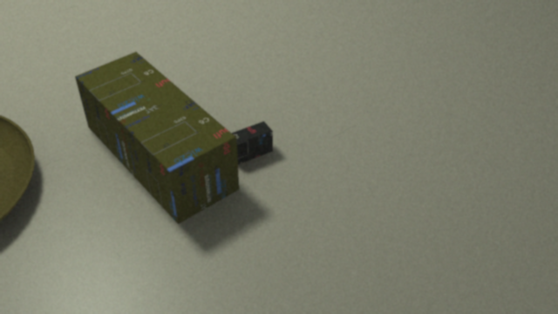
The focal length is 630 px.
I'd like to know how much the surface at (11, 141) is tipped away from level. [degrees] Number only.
33
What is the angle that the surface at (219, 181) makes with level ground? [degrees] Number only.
90
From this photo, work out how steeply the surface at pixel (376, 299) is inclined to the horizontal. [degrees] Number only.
0
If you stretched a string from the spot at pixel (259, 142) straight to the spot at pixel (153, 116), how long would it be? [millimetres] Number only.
138
